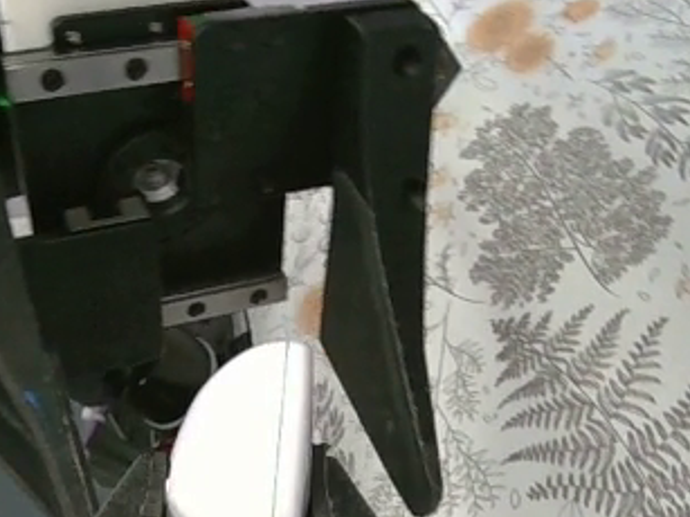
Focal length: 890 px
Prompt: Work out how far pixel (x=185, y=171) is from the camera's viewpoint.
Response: 9.1in

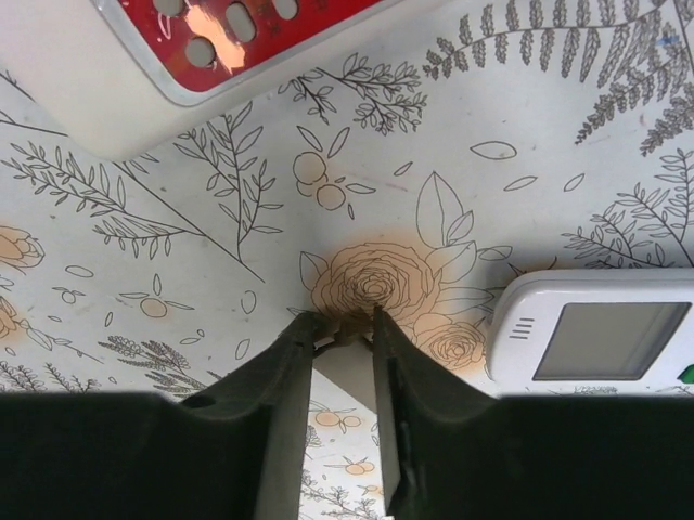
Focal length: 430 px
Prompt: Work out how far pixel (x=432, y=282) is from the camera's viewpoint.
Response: 5.5in

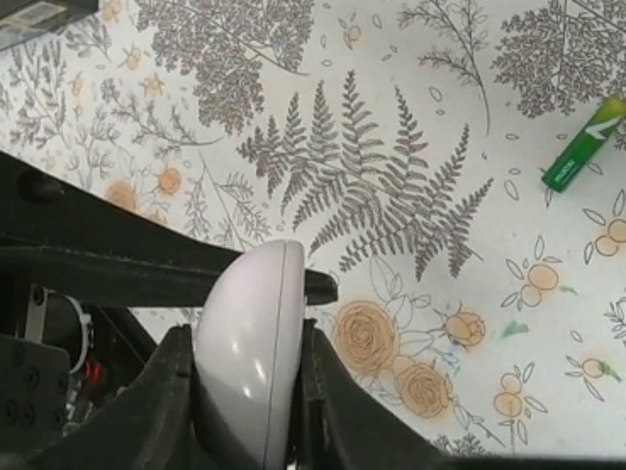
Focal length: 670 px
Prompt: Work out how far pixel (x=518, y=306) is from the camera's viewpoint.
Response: 12.1in

